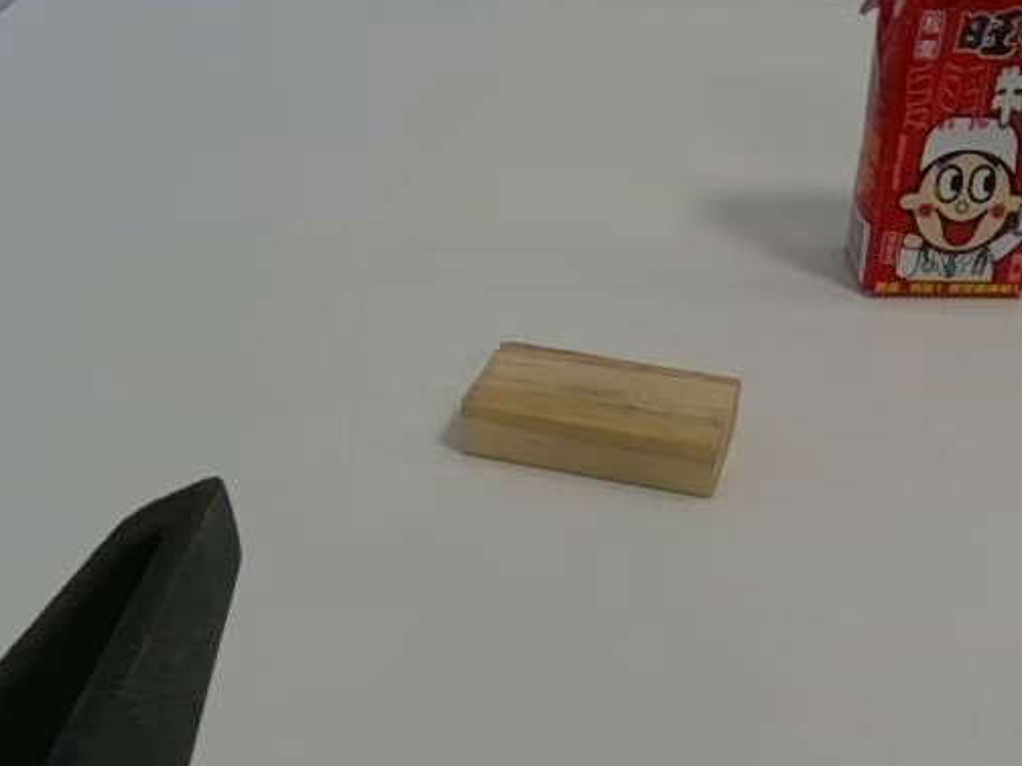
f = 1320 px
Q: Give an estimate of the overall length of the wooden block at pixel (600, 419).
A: 0.063m
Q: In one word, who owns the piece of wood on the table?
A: Unknown; the photo can't show who owns it.
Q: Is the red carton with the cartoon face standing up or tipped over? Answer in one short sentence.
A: The red carton is standing upright.
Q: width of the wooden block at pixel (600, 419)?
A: 0.030m
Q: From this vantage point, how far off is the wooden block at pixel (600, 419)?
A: 0.300m
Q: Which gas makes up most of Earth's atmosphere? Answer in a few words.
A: Nitrogen, at about 78 percent.
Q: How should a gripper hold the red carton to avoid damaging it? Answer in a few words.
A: Gently by its sides, without squeezing.
